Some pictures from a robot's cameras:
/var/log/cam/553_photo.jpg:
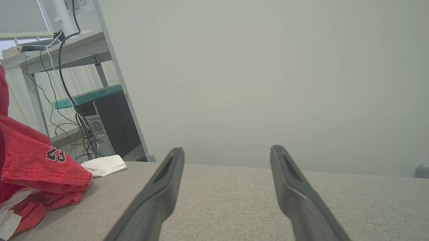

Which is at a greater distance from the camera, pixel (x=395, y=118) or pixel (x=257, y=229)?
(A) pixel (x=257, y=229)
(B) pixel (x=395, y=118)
(B)

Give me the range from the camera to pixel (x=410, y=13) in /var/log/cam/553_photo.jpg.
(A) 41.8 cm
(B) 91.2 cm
(A)

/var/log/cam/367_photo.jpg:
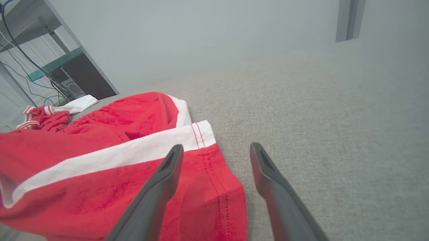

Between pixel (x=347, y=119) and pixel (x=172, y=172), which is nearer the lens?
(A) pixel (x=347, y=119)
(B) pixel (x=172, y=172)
(B)

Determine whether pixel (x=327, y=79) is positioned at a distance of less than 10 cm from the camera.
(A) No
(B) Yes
(A)

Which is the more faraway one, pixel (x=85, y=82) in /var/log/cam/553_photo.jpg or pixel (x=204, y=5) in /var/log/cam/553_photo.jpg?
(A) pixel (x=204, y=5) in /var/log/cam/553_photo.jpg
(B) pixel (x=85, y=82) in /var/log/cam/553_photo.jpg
(B)

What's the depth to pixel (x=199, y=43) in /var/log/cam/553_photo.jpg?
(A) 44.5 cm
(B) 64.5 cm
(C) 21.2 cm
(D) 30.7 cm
(B)

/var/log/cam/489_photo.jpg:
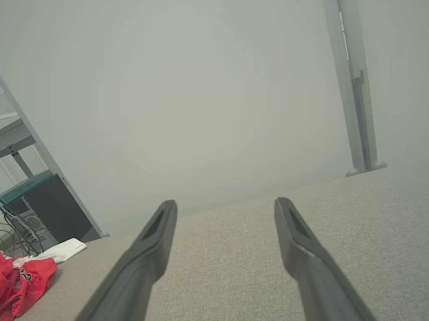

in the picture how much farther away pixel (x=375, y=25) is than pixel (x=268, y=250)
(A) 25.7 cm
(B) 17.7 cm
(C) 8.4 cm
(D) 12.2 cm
(A)

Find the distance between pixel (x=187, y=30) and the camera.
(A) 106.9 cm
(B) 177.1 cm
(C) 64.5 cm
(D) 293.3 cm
(C)

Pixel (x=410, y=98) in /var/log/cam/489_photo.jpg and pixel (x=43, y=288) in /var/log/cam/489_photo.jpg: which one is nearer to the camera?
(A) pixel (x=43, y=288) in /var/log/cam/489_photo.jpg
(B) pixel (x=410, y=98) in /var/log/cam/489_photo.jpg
(A)

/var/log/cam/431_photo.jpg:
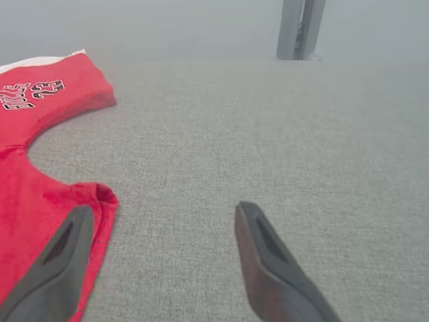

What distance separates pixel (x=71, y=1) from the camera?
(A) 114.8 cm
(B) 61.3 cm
(B)

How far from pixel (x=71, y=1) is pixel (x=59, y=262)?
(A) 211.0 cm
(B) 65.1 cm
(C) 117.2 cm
(B)

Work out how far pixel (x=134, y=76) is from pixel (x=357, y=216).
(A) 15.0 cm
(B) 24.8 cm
(B)

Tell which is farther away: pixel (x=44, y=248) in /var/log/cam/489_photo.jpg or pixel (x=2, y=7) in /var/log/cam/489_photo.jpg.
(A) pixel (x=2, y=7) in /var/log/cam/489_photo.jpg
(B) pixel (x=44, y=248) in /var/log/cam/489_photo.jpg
(B)

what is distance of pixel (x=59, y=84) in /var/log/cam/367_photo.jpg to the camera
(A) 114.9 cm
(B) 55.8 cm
(A)

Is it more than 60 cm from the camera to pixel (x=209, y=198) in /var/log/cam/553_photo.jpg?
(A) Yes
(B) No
(B)

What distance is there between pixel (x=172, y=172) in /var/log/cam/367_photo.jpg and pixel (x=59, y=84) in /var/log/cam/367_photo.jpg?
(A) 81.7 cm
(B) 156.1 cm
(B)

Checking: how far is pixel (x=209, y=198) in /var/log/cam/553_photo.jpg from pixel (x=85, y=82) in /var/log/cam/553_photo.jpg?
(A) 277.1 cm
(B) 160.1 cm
(A)

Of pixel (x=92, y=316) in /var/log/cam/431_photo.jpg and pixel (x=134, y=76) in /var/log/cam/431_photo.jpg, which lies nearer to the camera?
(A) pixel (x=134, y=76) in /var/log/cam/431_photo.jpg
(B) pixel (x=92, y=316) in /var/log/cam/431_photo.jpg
(B)

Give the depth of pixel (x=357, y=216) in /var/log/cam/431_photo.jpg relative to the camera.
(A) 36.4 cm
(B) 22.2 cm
(B)

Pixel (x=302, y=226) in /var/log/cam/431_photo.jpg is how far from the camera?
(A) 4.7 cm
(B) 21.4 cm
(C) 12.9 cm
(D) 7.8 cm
(B)

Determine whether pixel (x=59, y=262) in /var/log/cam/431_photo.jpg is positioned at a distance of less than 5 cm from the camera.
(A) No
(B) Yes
(A)

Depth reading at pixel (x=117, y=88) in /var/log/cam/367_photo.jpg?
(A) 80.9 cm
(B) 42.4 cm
(A)

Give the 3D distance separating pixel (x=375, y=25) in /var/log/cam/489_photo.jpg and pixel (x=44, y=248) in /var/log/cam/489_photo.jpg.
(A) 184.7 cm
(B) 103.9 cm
(A)

